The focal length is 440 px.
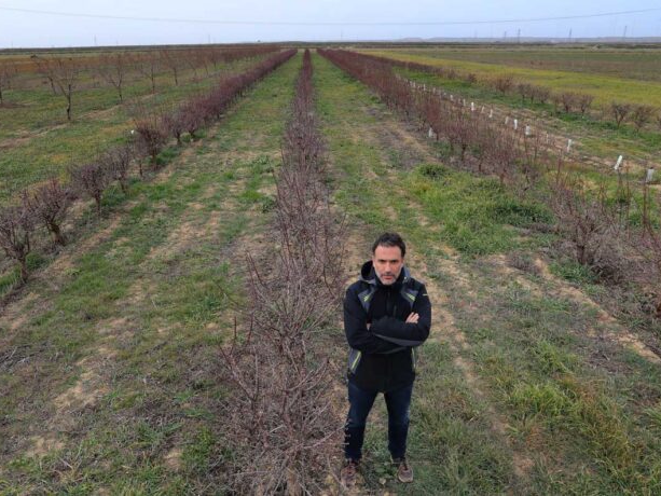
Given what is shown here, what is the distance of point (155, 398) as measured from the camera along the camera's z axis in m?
3.47

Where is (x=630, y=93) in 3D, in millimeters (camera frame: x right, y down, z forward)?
(15112, -7809, 22498)

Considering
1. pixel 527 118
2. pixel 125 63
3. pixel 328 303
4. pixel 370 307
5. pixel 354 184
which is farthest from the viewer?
pixel 125 63

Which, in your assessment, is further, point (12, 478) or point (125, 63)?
point (125, 63)

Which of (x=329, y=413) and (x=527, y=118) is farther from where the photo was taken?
(x=527, y=118)

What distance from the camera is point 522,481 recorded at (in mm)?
2830

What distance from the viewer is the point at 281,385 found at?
2344 millimetres

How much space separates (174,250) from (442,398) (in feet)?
14.0

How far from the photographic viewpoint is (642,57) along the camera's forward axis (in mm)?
53658

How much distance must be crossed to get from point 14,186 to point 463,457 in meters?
9.57

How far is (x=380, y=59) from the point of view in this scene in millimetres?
42609

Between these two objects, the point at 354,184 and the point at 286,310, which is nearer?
the point at 286,310

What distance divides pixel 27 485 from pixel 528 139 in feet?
44.4

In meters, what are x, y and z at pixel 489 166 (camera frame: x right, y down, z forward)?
(3.48, -1.79, 9.73)

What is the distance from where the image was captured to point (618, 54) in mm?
61056

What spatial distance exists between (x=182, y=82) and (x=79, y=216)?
81.0ft

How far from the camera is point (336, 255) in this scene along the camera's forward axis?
4847 millimetres

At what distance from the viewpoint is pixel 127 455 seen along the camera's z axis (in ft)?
9.73

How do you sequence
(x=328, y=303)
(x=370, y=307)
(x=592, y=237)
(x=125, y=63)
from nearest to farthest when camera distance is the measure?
1. (x=370, y=307)
2. (x=328, y=303)
3. (x=592, y=237)
4. (x=125, y=63)

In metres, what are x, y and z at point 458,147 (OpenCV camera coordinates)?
(3.42, -2.69, 11.77)

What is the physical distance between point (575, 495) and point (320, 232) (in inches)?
151

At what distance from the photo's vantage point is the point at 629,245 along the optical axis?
529 cm

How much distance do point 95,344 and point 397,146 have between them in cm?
989
